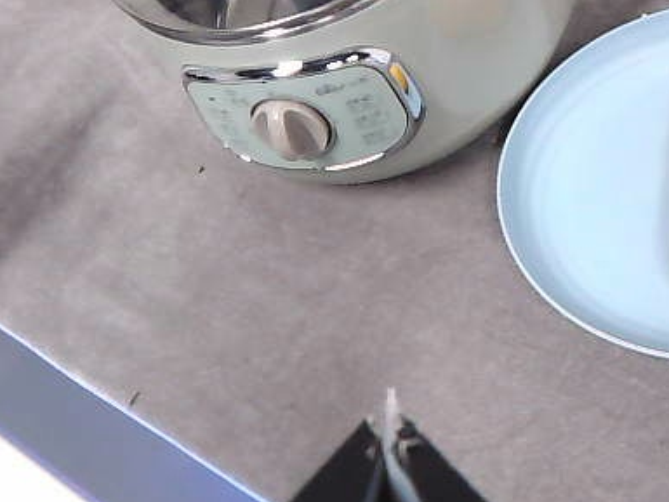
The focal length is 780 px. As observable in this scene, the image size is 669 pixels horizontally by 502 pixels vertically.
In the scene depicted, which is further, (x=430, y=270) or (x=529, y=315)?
(x=430, y=270)

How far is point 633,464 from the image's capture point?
13.02 inches

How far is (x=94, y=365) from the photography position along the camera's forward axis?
0.471 meters

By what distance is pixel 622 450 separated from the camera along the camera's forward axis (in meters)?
0.335

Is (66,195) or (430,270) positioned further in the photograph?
(66,195)

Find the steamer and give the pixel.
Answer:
(478,28)

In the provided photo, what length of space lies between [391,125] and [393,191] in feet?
0.225

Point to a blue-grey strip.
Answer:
(80, 428)

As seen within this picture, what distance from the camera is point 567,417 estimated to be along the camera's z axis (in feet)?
1.153

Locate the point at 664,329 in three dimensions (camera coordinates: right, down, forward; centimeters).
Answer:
(15.2, 3.6, 35.2)

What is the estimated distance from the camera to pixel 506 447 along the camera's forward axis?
1.168 ft

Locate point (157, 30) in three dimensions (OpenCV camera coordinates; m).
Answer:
(-0.087, -0.108, 0.399)

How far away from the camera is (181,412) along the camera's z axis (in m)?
0.433

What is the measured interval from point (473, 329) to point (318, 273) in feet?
0.325

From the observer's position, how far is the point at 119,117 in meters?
0.574

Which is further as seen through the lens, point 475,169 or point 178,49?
point 475,169

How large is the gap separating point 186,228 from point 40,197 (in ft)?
0.427

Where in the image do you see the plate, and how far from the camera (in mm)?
(582, 204), 400 mm

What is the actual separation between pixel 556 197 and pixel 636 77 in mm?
81

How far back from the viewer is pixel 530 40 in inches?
15.75
